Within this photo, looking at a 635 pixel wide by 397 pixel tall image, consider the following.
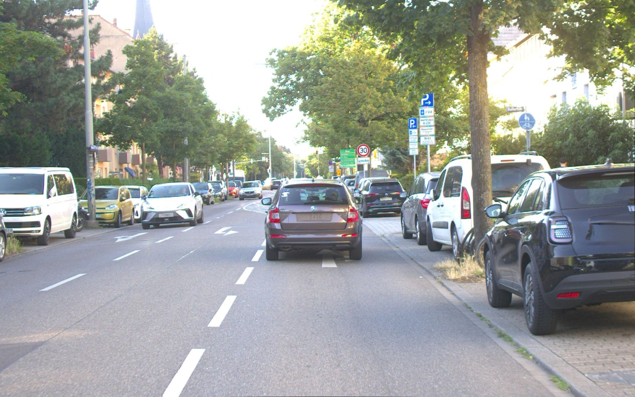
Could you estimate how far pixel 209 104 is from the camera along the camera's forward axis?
200 feet

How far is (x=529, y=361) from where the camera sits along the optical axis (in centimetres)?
938

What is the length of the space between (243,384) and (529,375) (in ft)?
7.34

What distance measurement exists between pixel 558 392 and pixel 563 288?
1955 millimetres

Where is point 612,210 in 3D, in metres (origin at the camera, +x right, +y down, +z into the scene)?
(2.61, 0.14, 9.96)

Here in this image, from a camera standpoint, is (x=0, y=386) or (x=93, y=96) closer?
(x=0, y=386)

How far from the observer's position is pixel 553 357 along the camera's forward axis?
369 inches

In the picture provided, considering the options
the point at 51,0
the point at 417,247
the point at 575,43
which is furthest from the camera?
the point at 51,0

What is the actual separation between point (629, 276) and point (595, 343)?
0.69m

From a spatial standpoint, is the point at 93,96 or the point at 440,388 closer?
the point at 440,388

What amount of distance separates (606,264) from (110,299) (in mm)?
6725

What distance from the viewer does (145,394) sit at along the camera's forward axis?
804cm

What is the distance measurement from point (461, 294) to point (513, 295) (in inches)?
77.0

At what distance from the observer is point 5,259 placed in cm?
2331

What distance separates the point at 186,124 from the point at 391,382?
52.9 m

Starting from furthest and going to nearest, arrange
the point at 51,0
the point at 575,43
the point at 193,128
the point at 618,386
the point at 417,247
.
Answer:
the point at 193,128
the point at 51,0
the point at 417,247
the point at 575,43
the point at 618,386

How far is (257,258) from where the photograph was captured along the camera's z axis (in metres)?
21.0

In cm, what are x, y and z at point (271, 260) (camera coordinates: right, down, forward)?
(-78, 118, 2020)

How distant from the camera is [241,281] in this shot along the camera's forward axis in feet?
54.1

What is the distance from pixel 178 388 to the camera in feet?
26.6

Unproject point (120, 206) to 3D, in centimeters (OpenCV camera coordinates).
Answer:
(-683, 41, 3981)

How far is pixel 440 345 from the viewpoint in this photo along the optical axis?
10.4 metres

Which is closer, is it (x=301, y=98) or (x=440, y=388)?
(x=440, y=388)
